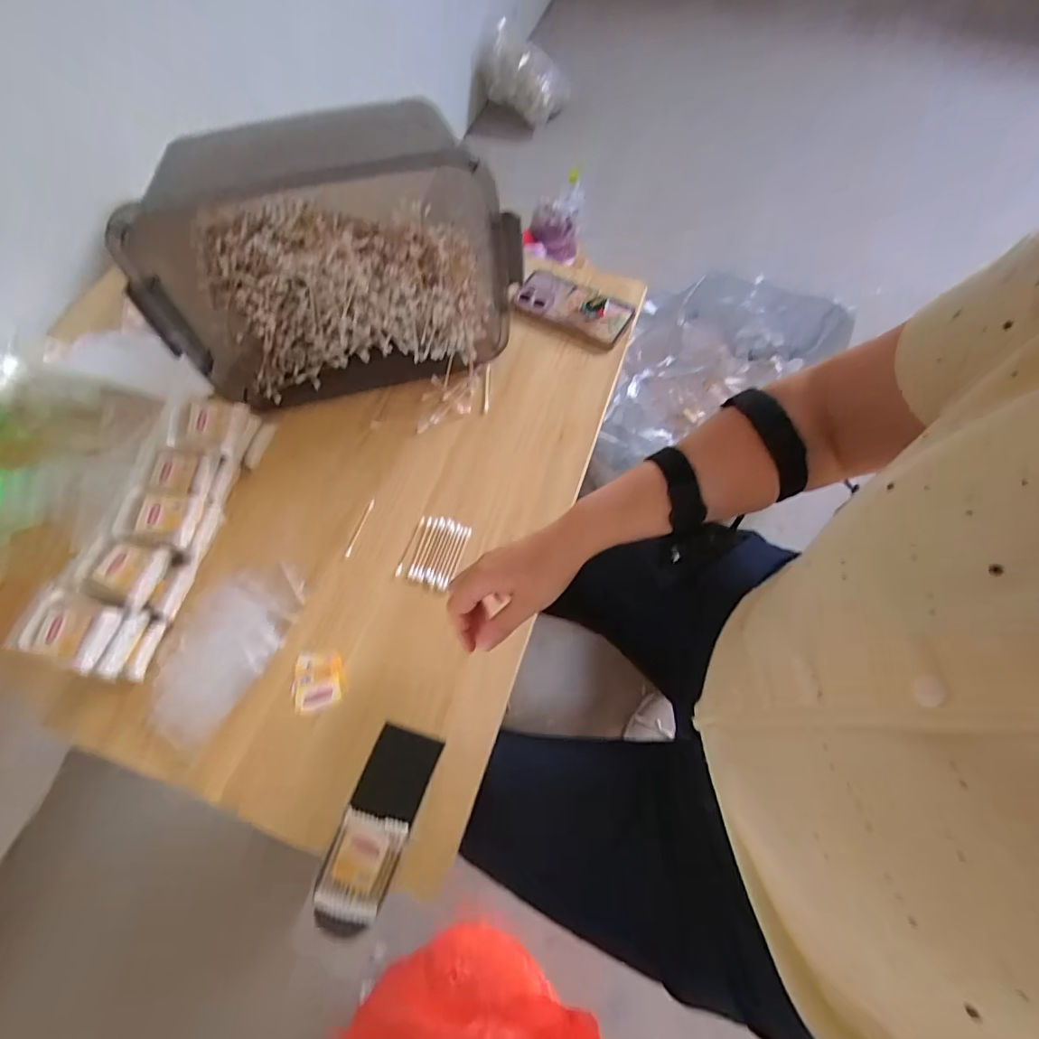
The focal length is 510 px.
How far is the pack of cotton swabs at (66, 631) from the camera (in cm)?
49.3
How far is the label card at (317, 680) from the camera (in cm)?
51.7
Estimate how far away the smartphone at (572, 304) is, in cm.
71.5
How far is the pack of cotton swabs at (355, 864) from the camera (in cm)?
45.0
